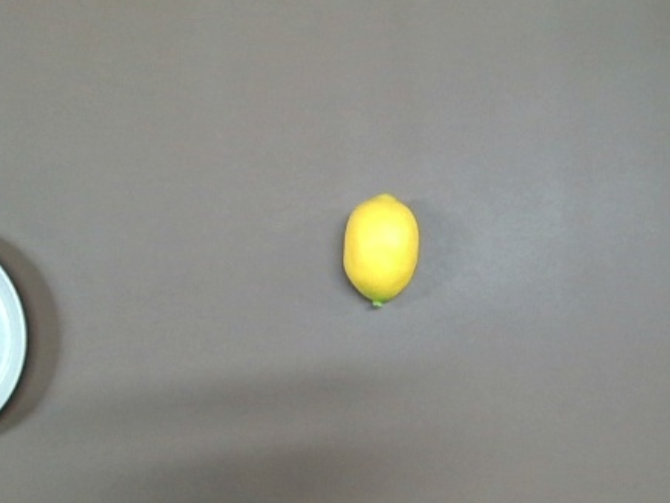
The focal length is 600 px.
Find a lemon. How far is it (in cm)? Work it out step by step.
Location: (382, 229)
Edges: (380, 195), (380, 305)
Apparent span = 305 - 195 = 110 px
Physical span: about 9.1 cm
Distance from the camera = focal length * physical span / apparent span = 600 * 9.1 / 110 = 49.6 cm
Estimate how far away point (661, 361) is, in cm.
52.9
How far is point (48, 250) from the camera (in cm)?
53.1
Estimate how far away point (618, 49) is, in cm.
52.0
